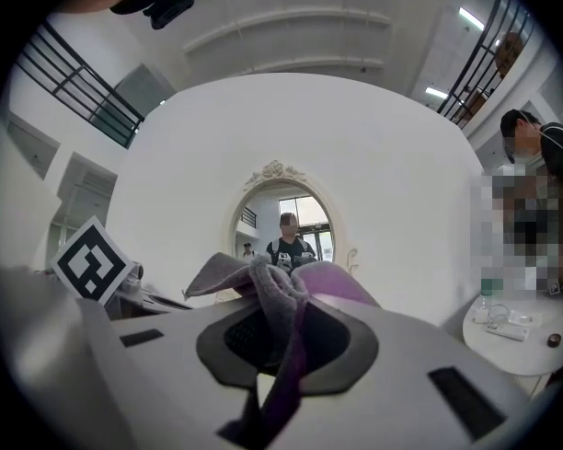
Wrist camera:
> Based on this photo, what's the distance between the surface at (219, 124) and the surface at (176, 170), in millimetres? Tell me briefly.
The distance separating the surface at (219, 124) and the surface at (176, 170) is roughly 457 mm.
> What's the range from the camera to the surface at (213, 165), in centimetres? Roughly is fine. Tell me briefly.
The camera is separated from the surface at (213, 165) by 75 cm.
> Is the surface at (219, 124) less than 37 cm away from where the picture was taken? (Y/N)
N
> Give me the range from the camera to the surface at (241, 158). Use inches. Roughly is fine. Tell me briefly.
In camera coordinates, the surface at (241, 158) has a depth of 28 in.
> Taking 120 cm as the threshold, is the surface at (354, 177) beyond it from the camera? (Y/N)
N
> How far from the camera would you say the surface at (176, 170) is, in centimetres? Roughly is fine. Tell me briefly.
The camera is separated from the surface at (176, 170) by 84 cm.
